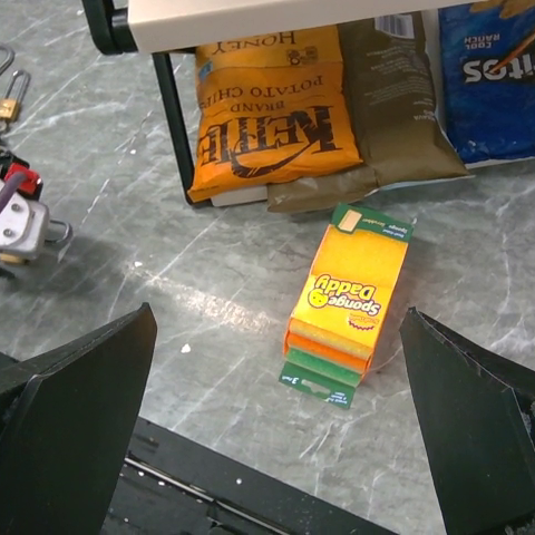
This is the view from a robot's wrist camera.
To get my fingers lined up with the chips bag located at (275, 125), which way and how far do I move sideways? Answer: Left: 1.3 cm.
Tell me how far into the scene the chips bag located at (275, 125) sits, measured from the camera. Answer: 41.7 cm.
